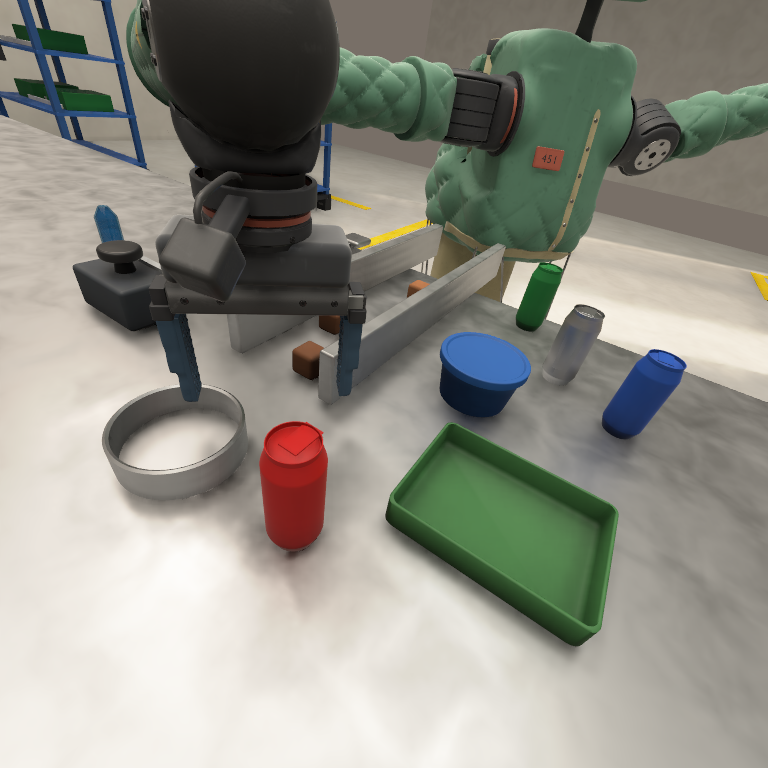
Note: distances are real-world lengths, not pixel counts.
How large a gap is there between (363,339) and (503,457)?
173mm

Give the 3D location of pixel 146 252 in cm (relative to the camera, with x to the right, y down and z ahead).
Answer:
(-37.8, -20.9, 60.5)

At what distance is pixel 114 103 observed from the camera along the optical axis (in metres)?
5.364

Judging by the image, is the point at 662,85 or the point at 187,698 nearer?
the point at 187,698

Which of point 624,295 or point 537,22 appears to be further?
point 537,22

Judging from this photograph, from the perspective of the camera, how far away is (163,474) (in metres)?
0.263

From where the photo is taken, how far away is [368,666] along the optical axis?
0.716 ft

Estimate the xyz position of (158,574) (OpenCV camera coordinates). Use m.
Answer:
(-0.143, 0.121, 0.241)

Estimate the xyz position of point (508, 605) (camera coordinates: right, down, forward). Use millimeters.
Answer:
(84, 149, 256)

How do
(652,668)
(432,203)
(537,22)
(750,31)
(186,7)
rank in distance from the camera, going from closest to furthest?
1. (186,7)
2. (652,668)
3. (432,203)
4. (750,31)
5. (537,22)

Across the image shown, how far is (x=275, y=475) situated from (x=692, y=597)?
0.311 m

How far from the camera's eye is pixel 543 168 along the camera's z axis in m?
0.864

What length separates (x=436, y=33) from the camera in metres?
10.594

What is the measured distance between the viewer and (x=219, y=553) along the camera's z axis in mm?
256

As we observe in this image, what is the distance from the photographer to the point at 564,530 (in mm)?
304

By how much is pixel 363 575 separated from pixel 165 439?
0.650 ft

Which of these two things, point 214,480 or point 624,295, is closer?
point 214,480

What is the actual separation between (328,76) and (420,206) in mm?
5287

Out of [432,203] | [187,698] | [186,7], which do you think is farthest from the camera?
[432,203]

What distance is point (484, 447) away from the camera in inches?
13.42

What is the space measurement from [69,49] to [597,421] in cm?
512.5

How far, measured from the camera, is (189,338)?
279mm

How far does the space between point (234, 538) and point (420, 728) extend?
158 millimetres
